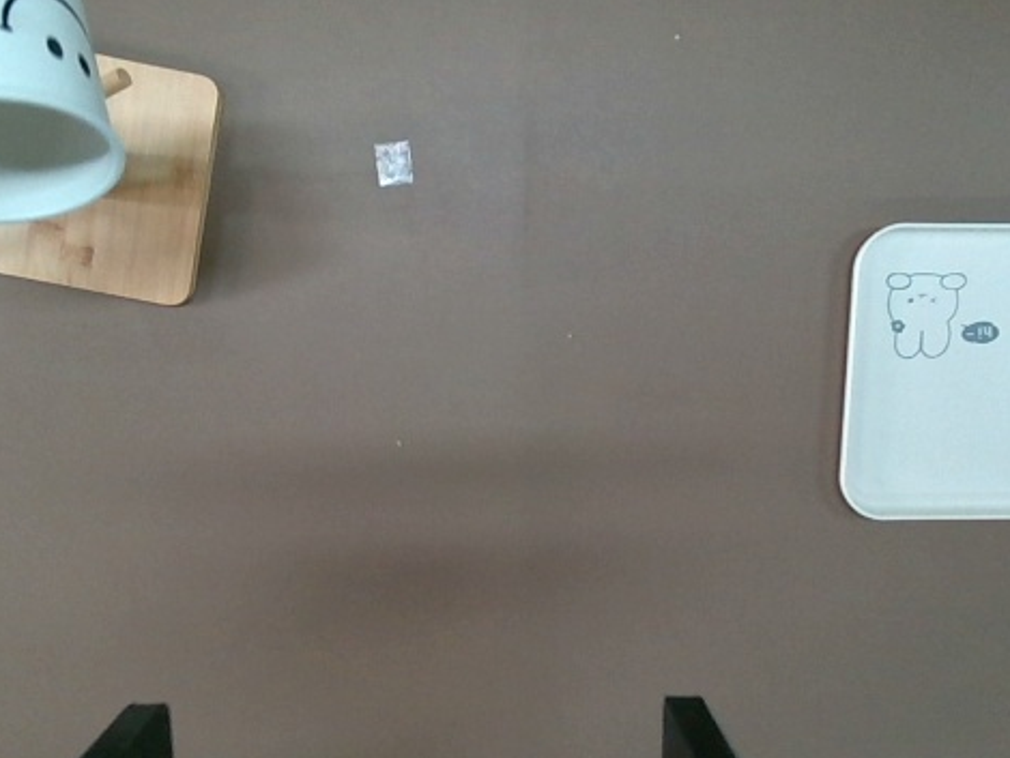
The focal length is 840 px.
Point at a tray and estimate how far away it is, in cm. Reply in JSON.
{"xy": [1000, 357], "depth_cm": 61.5}
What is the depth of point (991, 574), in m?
0.642
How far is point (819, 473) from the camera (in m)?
0.627
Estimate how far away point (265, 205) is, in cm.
59.2
